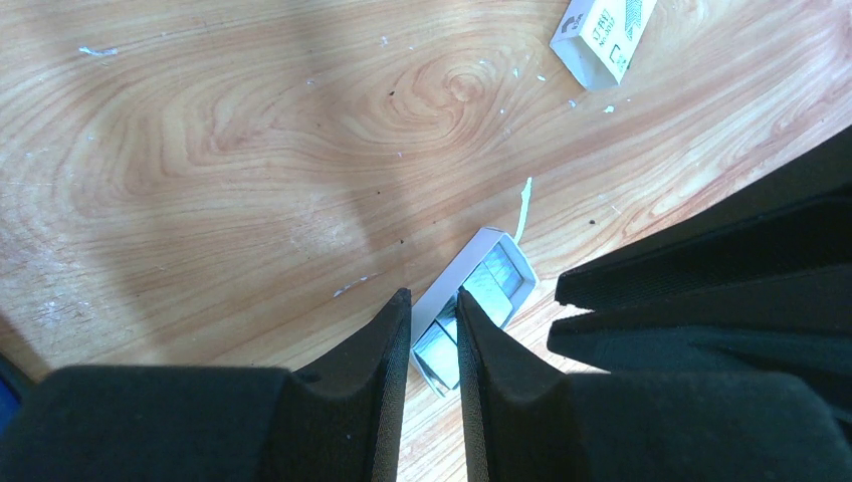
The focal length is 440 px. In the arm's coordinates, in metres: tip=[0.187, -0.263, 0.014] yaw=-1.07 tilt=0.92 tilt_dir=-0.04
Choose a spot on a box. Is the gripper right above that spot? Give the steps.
Box: at (602, 25)
Spot straight below the gripper: (428, 298)
Error right in the picture ≈ 0.068 m
Error up in the picture ≈ 0.102 m
Picture right, in the arm's axes = (cos(yaw), sin(yaw)) = (cos(-1.07), sin(-1.07)) = (0.480, -0.877)
Picture up, in the arm's axes = (-sin(yaw), cos(yaw)) = (0.877, 0.480)
Move = error right × picture right + error up × picture up = 0.068 × (0.480, -0.877) + 0.102 × (0.877, 0.480) = (0.122, -0.011) m
Goal = tip + move = (0.187, -0.263) + (0.122, -0.011) = (0.309, -0.274) m
Distance to move = √(0.122² + (-0.011)²) = 0.122 m
Lined up (within 0.02 m)? 0.122 ≥ 0.02, so no
